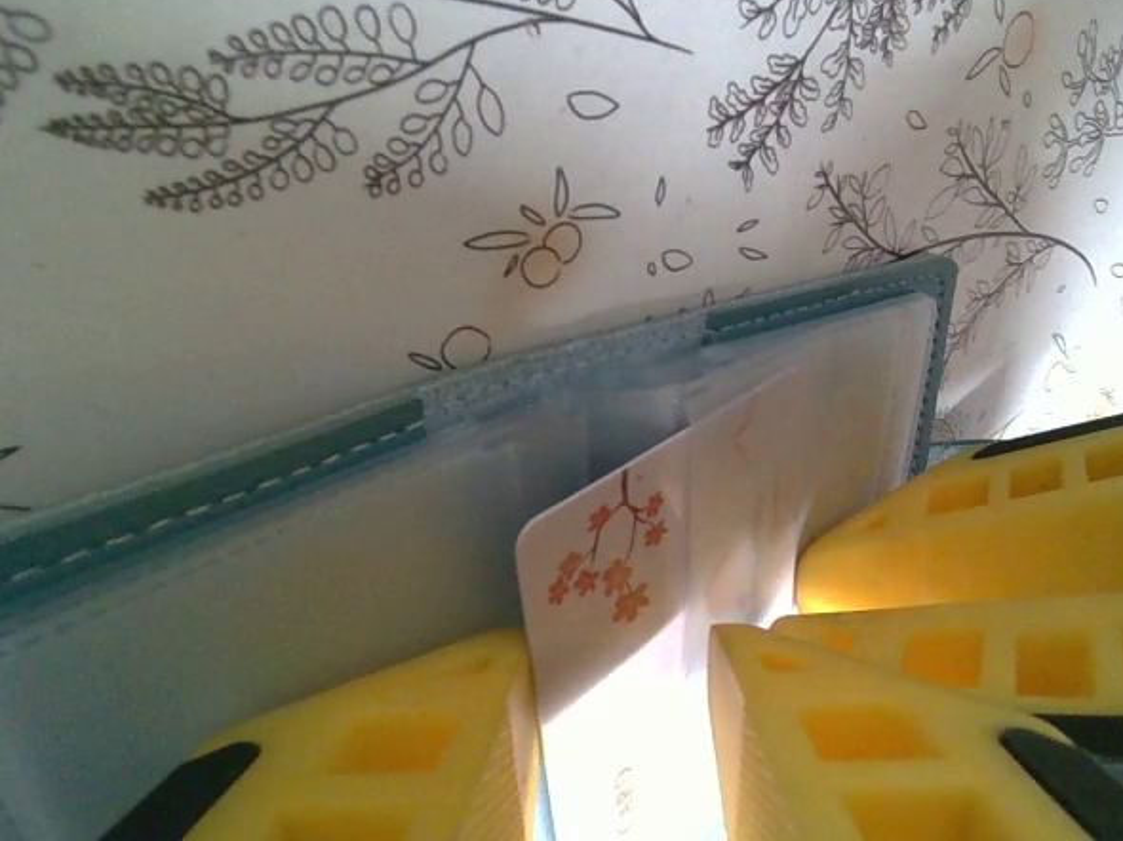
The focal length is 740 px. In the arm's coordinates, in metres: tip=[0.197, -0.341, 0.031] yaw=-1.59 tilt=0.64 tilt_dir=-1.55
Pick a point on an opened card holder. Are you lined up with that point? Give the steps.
Opened card holder: at (269, 566)
Going straight down, the gripper lands at: (622, 649)
Error right in the image: about -0.035 m
Error up in the image: about 0.024 m
Image right, in the arm's axes = (cos(yaw), sin(yaw)) = (cos(-1.59), sin(-1.59)) = (-0.019, -1.000)
Image up, in the arm's axes = (-sin(yaw), cos(yaw)) = (1.000, -0.019)
Move = error right * image right + error up * image up = -0.035 * (-0.019, -1.000) + 0.024 * (1.000, -0.019) = (0.025, 0.035) m
New position = tip + move = (0.197, -0.341) + (0.025, 0.035) = (0.222, -0.306) m
Length of the move = sqrt(0.025^2 + 0.035^2) = 0.043 m
Lined up (within 0.02 m)? 0.043 >= 0.02, so no
